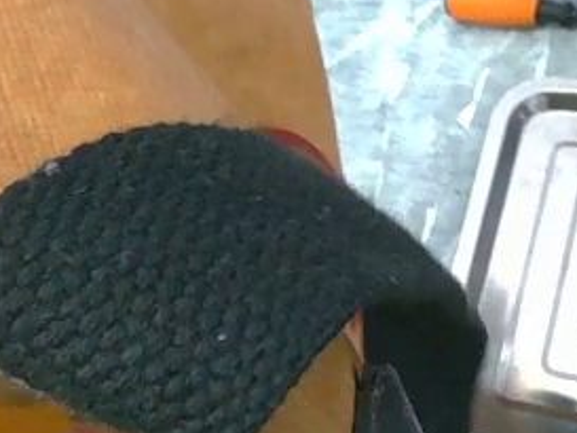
Question: What depth does the camera see the point at x=182, y=427 at? I need it in centimetres. No need to be exact. Leave out the unit.
Answer: 9

Question: What depth does the camera see the point at x=182, y=252 at? I need it in centimetres. No need to be exact. Leave out the unit.
Answer: 10

Question: What depth does the camera see the point at x=341, y=311 at? I need it in centimetres. No need to be exact. Leave out the unit.
Answer: 10

Question: What depth does the camera see the point at x=195, y=412 at? I need it in centimetres. No need to be exact. Leave out the unit.
Answer: 9

Question: What depth does the camera see the point at x=537, y=201 at? I need it in centimetres. No need to be exact. Leave out the unit.
Answer: 57

Question: What depth does the camera see the point at x=328, y=296 at? I need it in centimetres. No need to be exact. Leave out the unit.
Answer: 10

Question: If you stretched a string from the point at x=195, y=412 straight to the point at x=328, y=296, how long would it be? I need it in centimetres. No need to be exact. Leave out the unit.
Answer: 2

Question: What's the depth to the point at x=383, y=134? I need it in centimetres. No need to be exact. Leave out the unit.
Answer: 64

